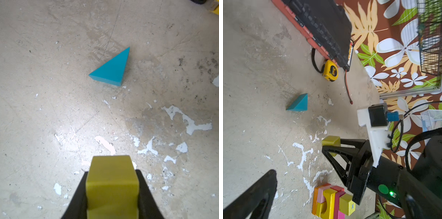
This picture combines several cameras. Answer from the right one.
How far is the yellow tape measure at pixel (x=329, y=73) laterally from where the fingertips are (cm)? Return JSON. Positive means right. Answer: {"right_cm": -2.0}
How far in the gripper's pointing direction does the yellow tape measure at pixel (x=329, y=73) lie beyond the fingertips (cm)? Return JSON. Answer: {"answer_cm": 33.9}
